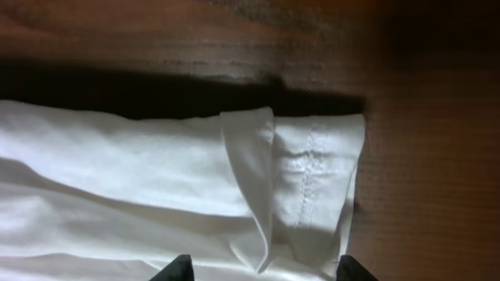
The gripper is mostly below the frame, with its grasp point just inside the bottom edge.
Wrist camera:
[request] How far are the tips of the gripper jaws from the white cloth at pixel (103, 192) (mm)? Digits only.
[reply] 80
